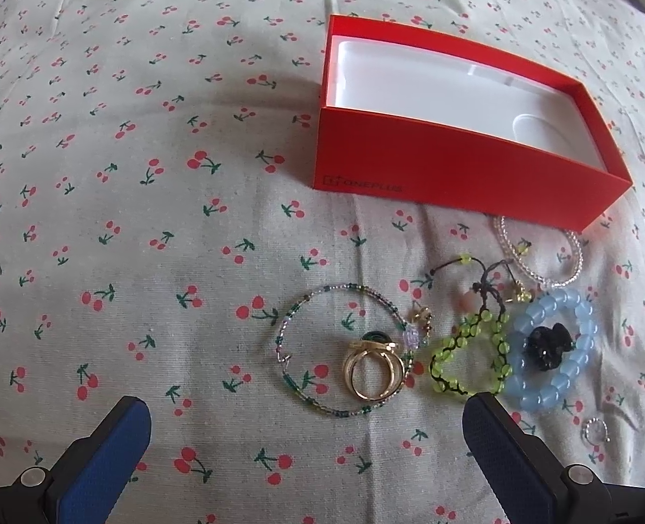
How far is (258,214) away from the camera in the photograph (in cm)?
18.0

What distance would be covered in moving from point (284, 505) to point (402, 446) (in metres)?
0.057

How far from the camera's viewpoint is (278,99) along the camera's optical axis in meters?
0.214

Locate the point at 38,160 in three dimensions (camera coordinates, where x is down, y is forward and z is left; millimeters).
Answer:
(-73, 187, 191)

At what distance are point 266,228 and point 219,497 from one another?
0.417ft

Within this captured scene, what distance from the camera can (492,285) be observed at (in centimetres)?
18.0

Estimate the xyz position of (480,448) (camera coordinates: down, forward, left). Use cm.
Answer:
(5.4, 9.0, -4.7)

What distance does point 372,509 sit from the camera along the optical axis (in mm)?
129

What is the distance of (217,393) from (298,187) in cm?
11.0

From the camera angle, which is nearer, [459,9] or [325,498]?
[325,498]

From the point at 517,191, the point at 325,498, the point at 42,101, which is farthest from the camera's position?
the point at 42,101

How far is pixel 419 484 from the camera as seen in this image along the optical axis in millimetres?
135

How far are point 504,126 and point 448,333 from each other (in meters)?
0.123

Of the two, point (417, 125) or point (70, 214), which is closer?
point (417, 125)

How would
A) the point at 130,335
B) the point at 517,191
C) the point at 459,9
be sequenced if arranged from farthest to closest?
the point at 459,9 → the point at 517,191 → the point at 130,335

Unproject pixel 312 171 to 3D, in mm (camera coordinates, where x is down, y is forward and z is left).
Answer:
(-49, 195, 5)

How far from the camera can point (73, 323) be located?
15.1 centimetres

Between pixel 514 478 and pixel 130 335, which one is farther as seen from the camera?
pixel 130 335

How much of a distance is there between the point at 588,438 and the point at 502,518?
67 mm

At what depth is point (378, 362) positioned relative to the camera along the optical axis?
159 millimetres

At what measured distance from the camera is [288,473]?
0.136 meters

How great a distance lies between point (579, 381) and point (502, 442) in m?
0.127

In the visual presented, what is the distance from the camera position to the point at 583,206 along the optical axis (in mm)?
175
